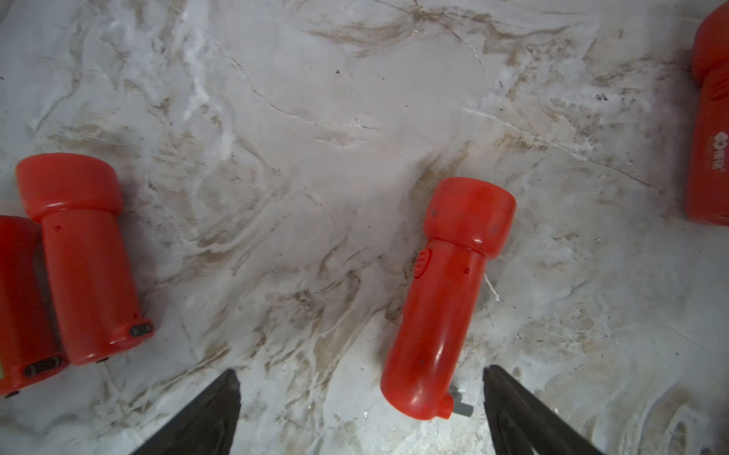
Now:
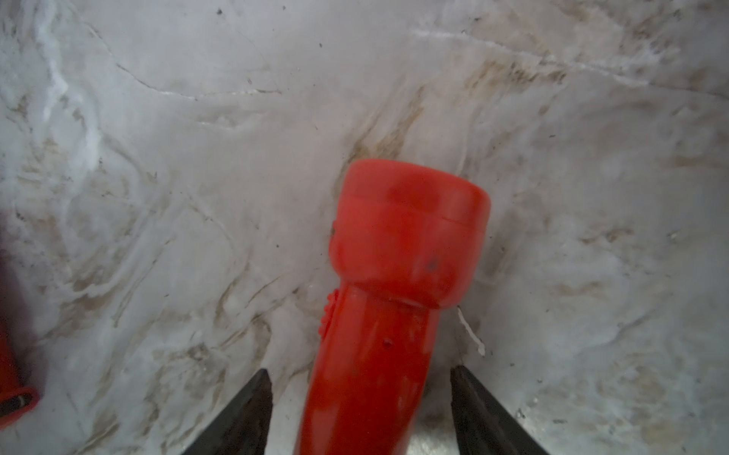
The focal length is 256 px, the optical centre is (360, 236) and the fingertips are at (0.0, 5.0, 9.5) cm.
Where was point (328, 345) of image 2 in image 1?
[426, 276]
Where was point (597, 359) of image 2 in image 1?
[560, 305]
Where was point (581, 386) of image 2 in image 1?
[551, 320]
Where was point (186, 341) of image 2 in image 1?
[294, 287]
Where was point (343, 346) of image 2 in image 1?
[435, 273]
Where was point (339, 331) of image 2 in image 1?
[432, 266]
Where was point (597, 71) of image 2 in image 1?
[563, 149]
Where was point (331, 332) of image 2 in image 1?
[428, 268]
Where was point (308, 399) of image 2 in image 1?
[409, 309]
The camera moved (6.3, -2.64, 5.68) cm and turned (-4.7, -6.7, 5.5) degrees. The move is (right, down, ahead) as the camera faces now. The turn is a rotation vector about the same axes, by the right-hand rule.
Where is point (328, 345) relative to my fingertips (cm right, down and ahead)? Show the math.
Same point in image 1: (426, 276)
Lens distortion: small
Corrected for the turn = (426, 276) rotated by (4.7, 6.7, -5.5) degrees = (461, 248)
Shift in x = 461 − 328 = 133 px
Pixels from centre = 461 − 360 = 101 px
Depth = (focal length × move right − pixels from centre × move ahead) ÷ shift = (256 × 6.3 − 101 × 5.68) ÷ 133 = (1612.8 − 573.68) ÷ 133 = 1039.12 ÷ 133 = 7.8 cm
Right of the camera ≈ -1.0 cm
Down from the camera ≈ 3.1 cm
From the fingertips = (right, down, depth) − fingertips = (-1.0, 3.1, 7.8) − (0.0, 5.0, 9.5) = (-1.0, -1.9, -1.7) cm
Would closing now pinch that exact spot? no
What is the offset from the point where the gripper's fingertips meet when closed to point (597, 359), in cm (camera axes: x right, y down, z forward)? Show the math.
Same point in image 1: (560, 305)
Lens distortion: small
Corrected for the turn = (560, 305) rotated by (4.7, 6.7, -5.5) degrees = (615, 267)
Shift in y = 267 − 359 = -92 px
Pixels from centre = 267 − 236 = 31 px
Depth = (focal length × move down − pixels from centre × move ahead) ÷ shift = (256 × (-2.64) − 31 × 5.68) ÷ (-92) = (-675.84 − 176.08) ÷ (-92) = -851.92 ÷ (-92) = 9.3 cm
Right of the camera ≈ 8.6 cm
Down from the camera ≈ 4.2 cm
From the fingertips = (right, down, depth) − fingertips = (8.6, 4.2, 9.3) − (0.0, 5.0, 9.5) = (8.6, -0.8, -0.2) cm
Would closing now pinch that exact spot? no
